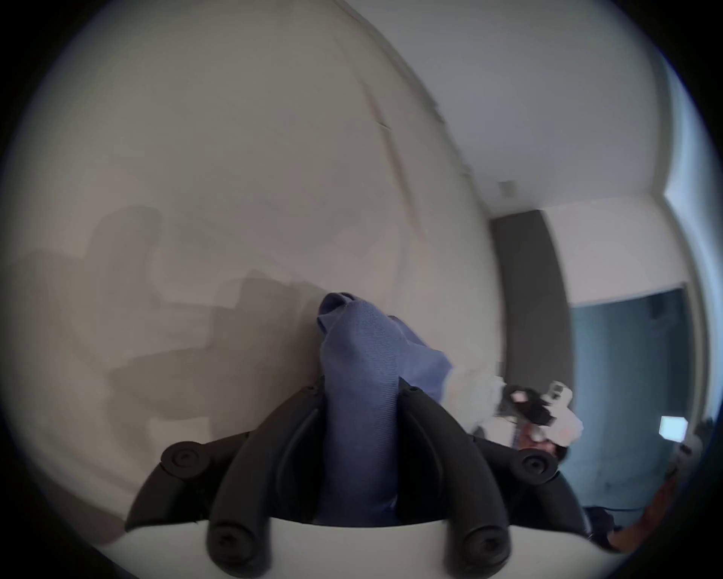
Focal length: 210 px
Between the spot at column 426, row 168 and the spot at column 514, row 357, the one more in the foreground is the spot at column 426, row 168.
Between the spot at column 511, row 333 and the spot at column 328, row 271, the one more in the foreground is the spot at column 328, row 271.
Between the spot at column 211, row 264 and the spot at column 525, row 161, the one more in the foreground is the spot at column 211, row 264.
